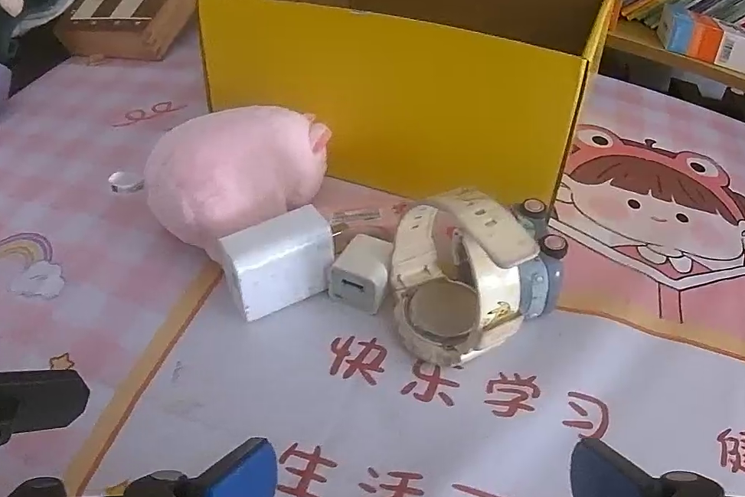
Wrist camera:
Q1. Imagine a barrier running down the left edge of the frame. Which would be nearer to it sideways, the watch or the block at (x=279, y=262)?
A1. the block

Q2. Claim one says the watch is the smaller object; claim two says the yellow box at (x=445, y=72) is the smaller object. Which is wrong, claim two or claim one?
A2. claim two

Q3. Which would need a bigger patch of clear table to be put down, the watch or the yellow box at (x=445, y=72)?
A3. the yellow box

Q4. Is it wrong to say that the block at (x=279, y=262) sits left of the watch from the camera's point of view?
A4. no

